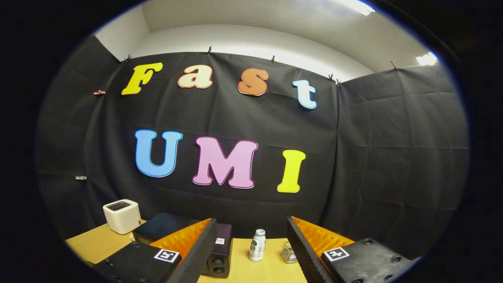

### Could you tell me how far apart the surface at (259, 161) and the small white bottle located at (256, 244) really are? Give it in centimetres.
51.7 cm

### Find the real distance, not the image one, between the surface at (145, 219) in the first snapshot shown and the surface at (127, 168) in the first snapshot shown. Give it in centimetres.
38.7 cm

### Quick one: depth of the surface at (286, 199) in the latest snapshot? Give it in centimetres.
85.4 cm

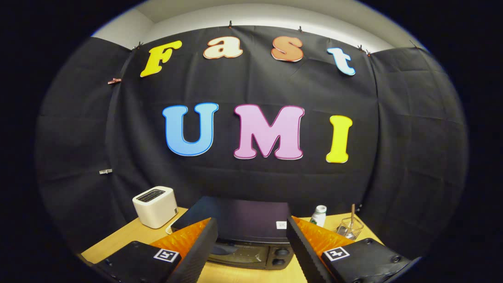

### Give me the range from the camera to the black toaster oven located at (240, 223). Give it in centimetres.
36.2 cm

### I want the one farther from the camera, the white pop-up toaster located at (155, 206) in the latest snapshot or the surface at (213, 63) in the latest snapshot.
The surface at (213, 63) in the latest snapshot

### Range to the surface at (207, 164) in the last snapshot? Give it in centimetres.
75.6 cm

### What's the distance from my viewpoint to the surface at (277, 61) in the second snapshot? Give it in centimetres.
71.4 cm

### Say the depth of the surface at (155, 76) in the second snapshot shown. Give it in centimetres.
71.2 cm

